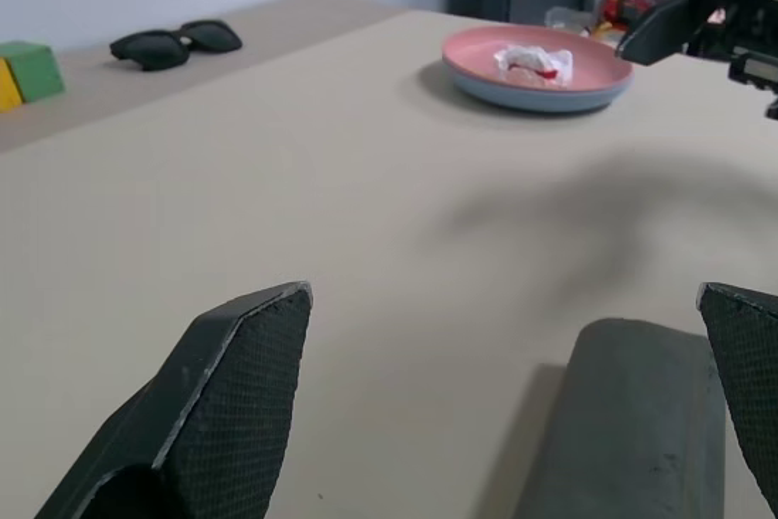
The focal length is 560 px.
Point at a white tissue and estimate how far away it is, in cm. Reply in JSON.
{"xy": [520, 64], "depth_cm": 55.3}
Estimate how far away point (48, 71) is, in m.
0.497
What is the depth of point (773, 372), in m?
0.079
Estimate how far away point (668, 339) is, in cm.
21.8
